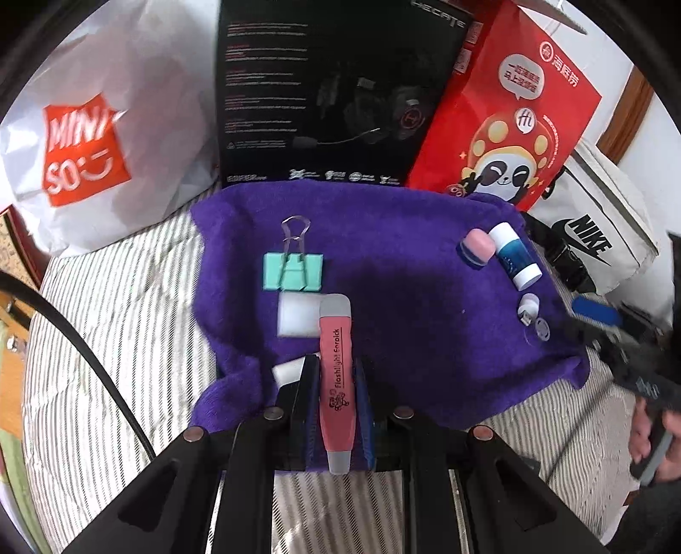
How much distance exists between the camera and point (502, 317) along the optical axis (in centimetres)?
22.0

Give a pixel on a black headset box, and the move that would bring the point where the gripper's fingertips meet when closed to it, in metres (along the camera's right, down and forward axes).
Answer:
(332, 89), offset (-0.003, -0.210, 0.040)

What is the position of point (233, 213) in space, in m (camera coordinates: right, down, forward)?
(-0.079, -0.063, 0.183)

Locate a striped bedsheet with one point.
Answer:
(106, 362)

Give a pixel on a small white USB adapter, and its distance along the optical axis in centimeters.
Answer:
(528, 307), 21.2 centimeters

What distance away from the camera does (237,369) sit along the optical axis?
0.427ft

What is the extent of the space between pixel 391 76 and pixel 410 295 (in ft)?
0.645

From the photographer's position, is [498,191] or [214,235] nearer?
[214,235]

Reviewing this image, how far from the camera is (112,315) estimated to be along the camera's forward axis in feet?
0.510

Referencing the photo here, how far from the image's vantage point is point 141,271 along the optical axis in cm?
18.1

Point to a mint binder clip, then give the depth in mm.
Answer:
(293, 270), 185 mm

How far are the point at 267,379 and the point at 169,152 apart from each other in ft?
0.631

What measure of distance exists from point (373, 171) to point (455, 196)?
104mm

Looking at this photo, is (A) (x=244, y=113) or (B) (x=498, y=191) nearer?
(A) (x=244, y=113)

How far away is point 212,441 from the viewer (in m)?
0.069

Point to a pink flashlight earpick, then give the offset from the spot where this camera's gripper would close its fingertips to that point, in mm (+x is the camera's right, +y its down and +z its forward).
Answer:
(336, 379), offset (1, 3, -18)

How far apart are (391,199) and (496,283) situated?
14.3 centimetres

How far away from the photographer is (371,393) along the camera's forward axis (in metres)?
0.089

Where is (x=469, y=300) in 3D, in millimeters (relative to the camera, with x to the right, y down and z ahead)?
(125, 5, 222)

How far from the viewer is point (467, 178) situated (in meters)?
0.251

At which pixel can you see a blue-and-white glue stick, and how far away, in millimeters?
[513, 255], 232 millimeters

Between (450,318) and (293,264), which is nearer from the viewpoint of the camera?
(293,264)

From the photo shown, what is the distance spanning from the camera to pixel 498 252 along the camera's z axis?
254 millimetres
